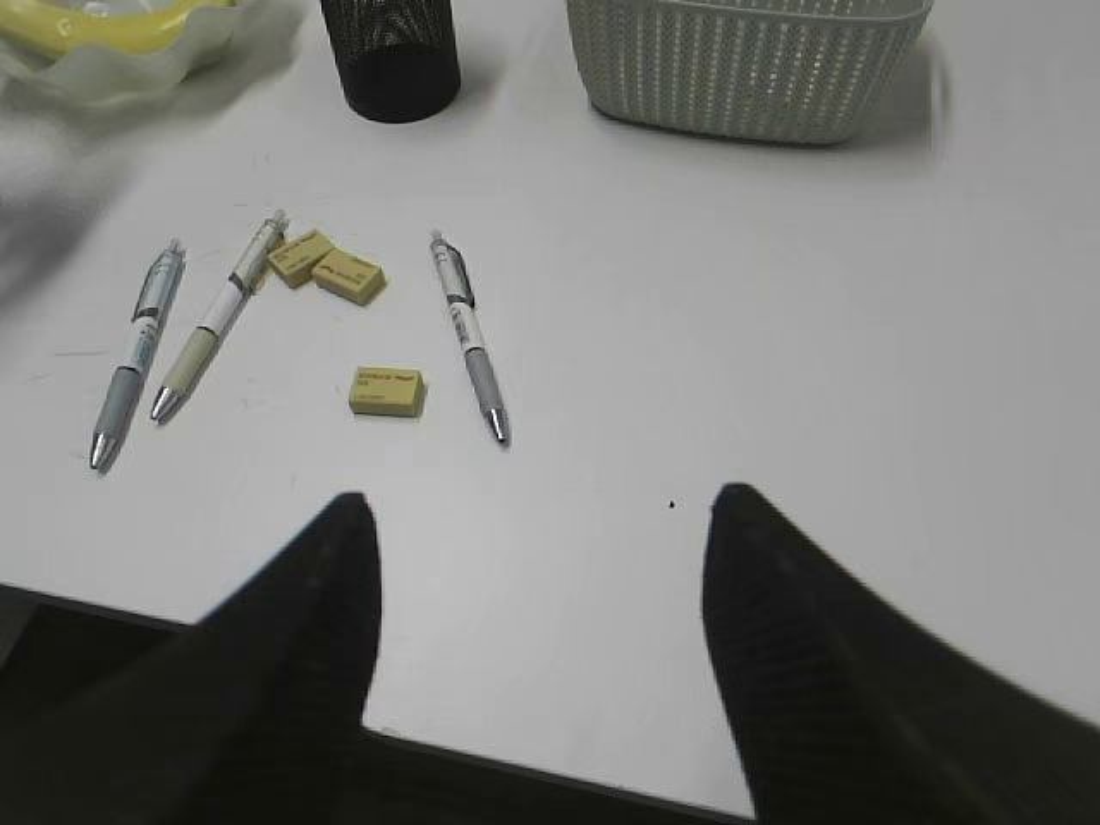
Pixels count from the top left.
(1) The eraser located at x=384, y=391: how wide (m)? Leave out the unit.
Solution: 0.02
(2) How far is the basket from where the picture was taken (m)? Leave out the unit.
Solution: 0.45
(3) Which one is more distant from the lens: the eraser located at x=384, y=391 or the banana?
Solution: banana
